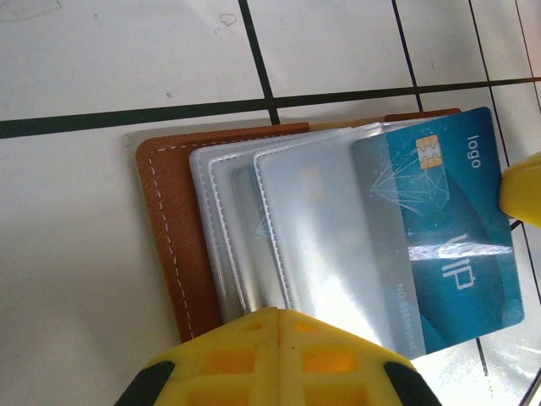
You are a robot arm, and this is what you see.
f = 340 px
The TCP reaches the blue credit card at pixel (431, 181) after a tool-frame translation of 5.6 centimeters right, 2.7 centimeters up and 4.2 centimeters forward.
